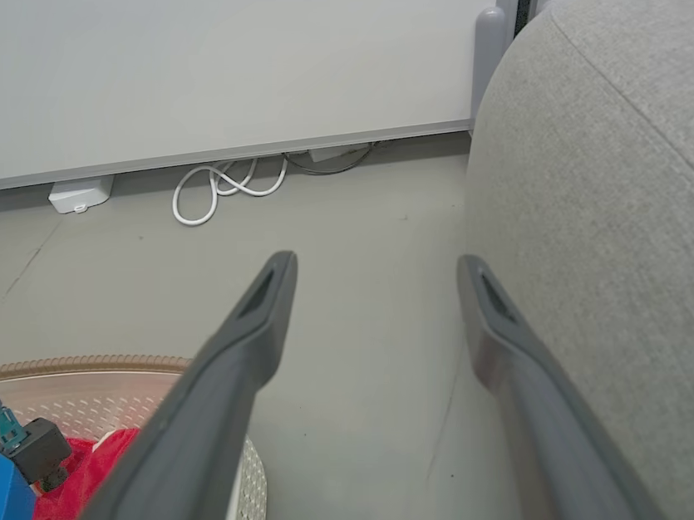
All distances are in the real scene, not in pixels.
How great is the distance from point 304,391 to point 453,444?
0.554ft

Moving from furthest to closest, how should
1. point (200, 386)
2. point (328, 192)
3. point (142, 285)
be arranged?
point (328, 192), point (142, 285), point (200, 386)

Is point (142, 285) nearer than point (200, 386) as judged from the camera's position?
No

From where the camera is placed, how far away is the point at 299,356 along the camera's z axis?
0.49 metres

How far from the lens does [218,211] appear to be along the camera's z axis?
27.40 inches

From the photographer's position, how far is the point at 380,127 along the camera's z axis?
25.21 inches

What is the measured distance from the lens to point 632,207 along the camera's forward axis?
5.53 inches

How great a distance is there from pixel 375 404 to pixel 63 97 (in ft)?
2.03

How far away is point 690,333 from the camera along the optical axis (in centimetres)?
11.1

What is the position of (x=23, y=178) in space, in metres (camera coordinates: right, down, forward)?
(-0.554, -0.141, 0.719)

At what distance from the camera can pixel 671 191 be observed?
0.13 m

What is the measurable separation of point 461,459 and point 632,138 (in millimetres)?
340

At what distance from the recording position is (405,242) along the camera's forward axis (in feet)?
1.92

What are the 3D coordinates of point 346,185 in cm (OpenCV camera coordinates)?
(-0.2, -12.6, 69.2)

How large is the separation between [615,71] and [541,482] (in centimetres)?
19.4

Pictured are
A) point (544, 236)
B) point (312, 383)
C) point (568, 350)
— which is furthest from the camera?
point (312, 383)

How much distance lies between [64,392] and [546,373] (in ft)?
1.34

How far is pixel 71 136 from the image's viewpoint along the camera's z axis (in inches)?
25.90

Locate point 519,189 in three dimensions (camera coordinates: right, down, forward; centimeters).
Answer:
(9.8, -4.0, 22.5)

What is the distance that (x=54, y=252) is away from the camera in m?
0.69

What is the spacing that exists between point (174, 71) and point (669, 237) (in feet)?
2.06

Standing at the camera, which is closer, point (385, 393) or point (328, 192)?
point (385, 393)

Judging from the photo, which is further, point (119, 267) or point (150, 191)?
point (150, 191)
